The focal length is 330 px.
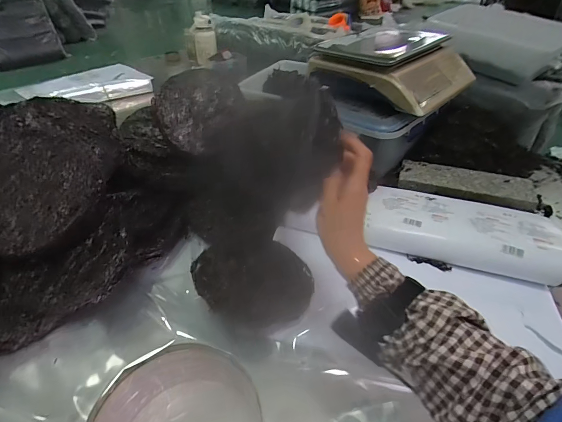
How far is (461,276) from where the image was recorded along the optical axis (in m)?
0.611

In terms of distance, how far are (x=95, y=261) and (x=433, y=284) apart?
0.604 meters

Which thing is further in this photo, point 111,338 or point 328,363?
point 111,338

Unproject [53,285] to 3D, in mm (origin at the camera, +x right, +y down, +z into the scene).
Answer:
(-358, 117, 523)

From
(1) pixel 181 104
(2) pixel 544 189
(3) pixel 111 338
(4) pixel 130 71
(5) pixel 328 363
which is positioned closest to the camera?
(5) pixel 328 363

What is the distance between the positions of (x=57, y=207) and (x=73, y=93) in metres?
0.903

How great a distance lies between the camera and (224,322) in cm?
49.9

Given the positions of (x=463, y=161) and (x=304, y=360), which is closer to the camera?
(x=304, y=360)

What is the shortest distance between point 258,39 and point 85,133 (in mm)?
1048

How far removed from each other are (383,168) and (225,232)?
43.0 centimetres

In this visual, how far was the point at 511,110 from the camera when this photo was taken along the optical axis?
0.958 m

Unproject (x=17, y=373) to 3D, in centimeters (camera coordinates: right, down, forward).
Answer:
(-38.6, 23.7, 48.6)

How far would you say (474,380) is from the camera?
0.935 ft

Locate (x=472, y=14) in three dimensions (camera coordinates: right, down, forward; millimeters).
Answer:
(620, -638, 1076)

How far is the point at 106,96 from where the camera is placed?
127.1 centimetres

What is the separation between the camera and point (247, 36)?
151.5 centimetres

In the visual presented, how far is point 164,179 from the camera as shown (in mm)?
732

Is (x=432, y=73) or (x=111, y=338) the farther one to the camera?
(x=432, y=73)

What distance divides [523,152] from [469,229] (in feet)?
1.598

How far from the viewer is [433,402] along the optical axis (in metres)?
0.321

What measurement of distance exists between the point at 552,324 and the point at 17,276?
86.1 centimetres

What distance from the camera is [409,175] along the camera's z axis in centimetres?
83.1

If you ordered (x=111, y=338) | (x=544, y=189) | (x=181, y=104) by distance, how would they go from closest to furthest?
1. (x=111, y=338)
2. (x=181, y=104)
3. (x=544, y=189)
